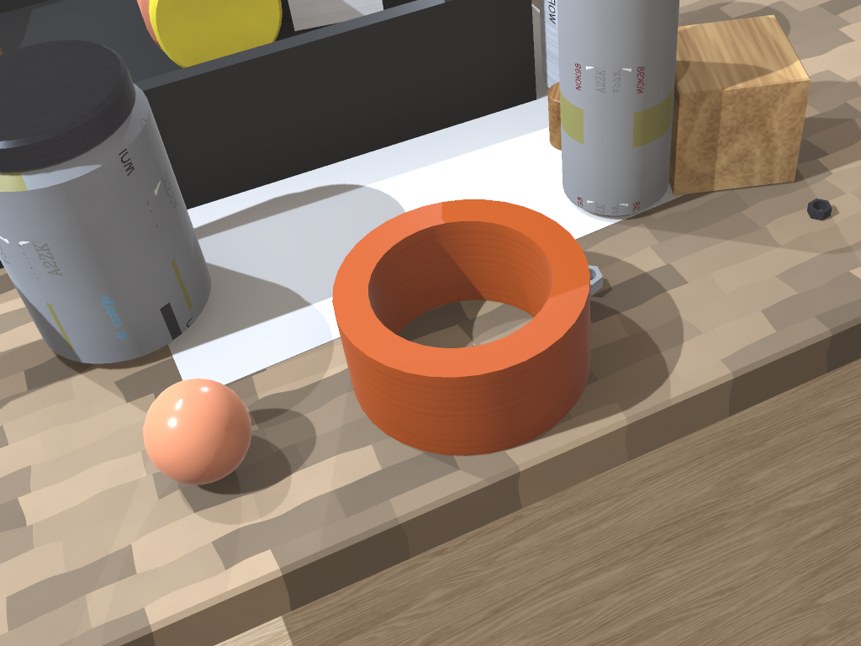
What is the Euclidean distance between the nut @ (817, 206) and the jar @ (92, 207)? Best guess: 33.4 centimeters.
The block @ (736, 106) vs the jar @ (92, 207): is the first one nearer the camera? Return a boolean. False
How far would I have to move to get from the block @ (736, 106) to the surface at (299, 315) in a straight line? Roughly 22.7 centimeters in a straight line.
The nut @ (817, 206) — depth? Depth: 50.5 centimeters.
